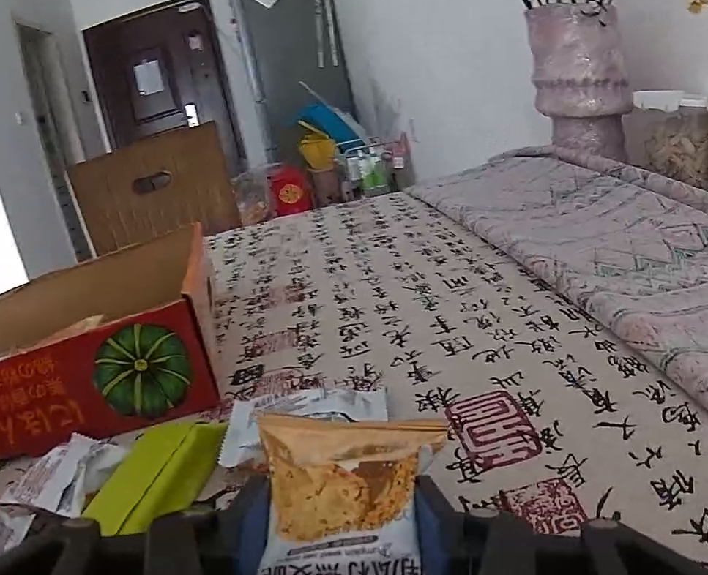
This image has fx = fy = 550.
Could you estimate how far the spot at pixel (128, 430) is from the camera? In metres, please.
Somewhere near 0.293 m.

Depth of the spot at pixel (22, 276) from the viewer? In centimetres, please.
The depth is 255.0 cm.

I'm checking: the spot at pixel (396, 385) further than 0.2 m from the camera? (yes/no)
Yes.

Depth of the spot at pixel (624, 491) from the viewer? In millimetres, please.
Roughly 181 mm from the viewpoint.

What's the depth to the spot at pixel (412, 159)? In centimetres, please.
207.1 cm from the camera.

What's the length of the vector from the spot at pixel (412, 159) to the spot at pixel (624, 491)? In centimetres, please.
Roughly 198.0 cm.

